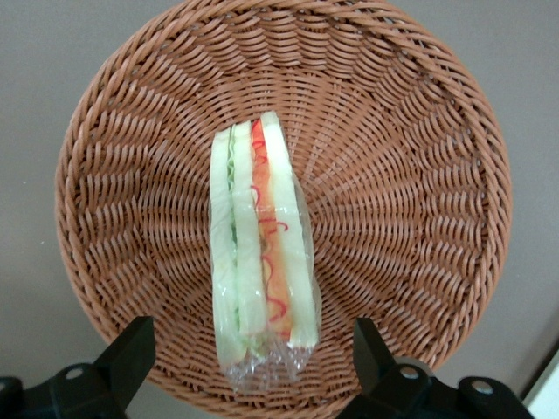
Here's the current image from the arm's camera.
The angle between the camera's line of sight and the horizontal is 79 deg.
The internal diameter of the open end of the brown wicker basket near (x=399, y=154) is 10.7 in.
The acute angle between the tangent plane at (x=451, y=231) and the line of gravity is 27 deg.
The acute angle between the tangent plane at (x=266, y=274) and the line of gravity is 50 deg.
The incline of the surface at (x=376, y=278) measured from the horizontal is 6 deg.
